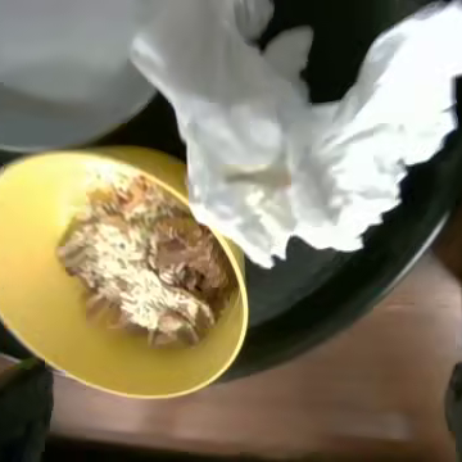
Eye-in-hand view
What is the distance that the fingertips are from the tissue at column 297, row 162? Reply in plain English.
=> Around 72 mm to the tissue at column 297, row 162.
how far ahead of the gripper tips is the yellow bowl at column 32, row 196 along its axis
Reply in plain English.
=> 99 mm ahead.
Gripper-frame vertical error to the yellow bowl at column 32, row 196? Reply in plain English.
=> Just 9 mm up.
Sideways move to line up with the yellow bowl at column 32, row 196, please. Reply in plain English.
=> It comes to 95 mm left.
